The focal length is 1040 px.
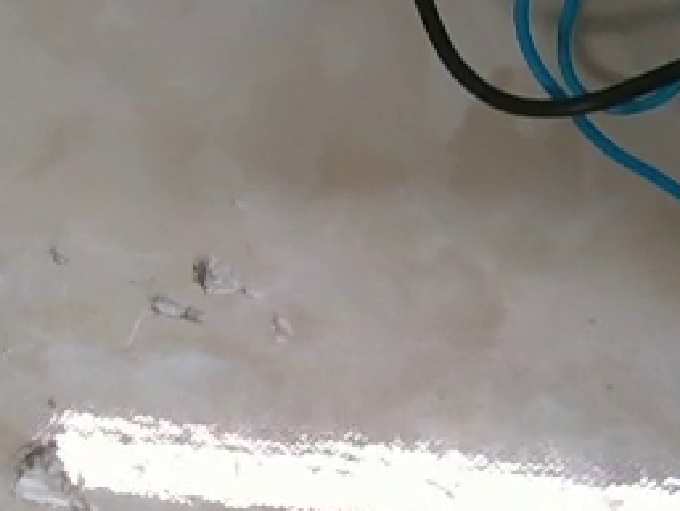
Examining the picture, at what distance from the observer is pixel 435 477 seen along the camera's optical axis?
17.8cm

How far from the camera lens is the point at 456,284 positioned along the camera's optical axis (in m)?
0.171

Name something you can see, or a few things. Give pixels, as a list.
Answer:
- black cable (422, 6)

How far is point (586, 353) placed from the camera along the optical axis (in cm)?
16.7

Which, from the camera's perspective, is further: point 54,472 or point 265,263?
point 54,472

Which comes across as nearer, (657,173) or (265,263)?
(657,173)

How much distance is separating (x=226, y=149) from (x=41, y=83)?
0.121 ft

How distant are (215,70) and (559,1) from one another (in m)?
0.057

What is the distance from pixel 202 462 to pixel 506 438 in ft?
0.185

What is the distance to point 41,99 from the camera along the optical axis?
0.612ft

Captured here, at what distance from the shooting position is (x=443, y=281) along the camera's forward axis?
0.564ft

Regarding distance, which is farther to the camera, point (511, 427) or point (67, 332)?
point (67, 332)

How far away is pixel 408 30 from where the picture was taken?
6.54 inches

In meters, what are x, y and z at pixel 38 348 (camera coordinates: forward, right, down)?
(0.196, -0.057, 0.018)

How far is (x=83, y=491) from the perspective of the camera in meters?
0.199

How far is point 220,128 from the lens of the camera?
0.178 m

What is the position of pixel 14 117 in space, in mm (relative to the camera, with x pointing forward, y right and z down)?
(189, -59, -25)
